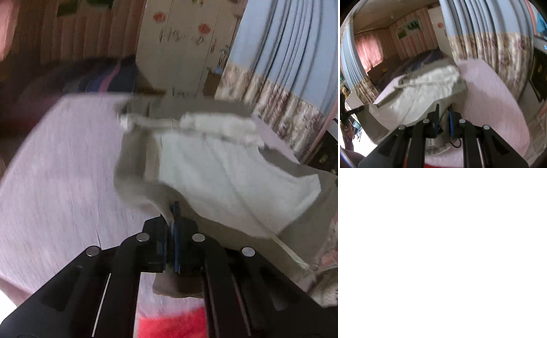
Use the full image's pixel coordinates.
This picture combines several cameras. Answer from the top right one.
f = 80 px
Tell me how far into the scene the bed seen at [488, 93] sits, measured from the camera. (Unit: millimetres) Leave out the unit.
300
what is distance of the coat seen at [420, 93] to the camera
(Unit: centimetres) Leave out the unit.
41.8
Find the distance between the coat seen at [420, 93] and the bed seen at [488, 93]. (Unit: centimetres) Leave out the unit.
34.0
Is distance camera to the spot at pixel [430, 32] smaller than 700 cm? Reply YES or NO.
YES
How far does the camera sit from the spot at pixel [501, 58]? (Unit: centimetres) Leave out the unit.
54.2
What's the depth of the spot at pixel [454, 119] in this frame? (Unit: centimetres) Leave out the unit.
8.0
